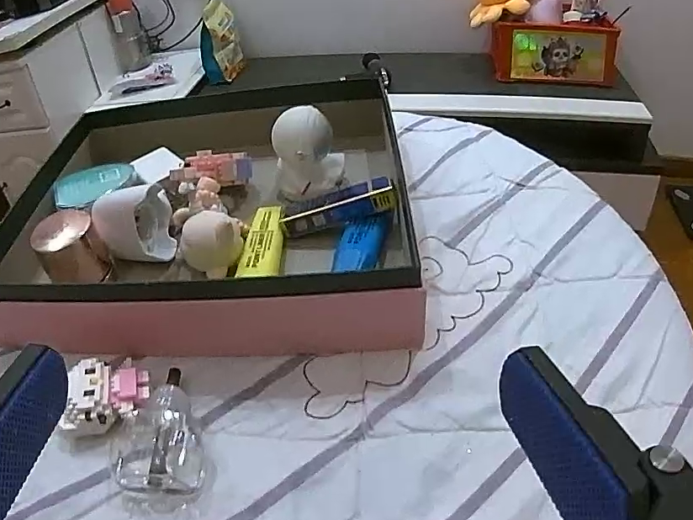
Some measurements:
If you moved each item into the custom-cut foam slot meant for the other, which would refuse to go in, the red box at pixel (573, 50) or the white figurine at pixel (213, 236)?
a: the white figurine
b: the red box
b
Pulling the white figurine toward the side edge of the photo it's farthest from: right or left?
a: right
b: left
a
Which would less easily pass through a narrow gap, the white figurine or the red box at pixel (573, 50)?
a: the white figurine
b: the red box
b
